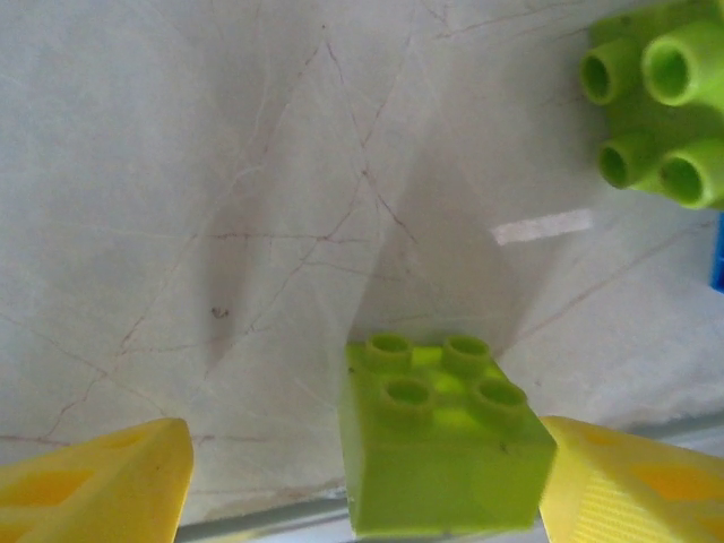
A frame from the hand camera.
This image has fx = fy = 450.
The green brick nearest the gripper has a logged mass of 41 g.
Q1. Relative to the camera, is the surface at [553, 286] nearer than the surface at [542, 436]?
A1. nope

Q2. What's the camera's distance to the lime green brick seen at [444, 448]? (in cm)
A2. Roughly 7 cm from the viewpoint.

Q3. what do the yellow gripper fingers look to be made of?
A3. They look like they're made of plastic.

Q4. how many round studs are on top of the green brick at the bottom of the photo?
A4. There are four studs on top of it.

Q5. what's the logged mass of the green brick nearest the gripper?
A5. Its logged mass is 41 g.

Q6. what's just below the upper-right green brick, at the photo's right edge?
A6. a partly visible blue object

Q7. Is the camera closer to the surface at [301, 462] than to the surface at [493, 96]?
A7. nope

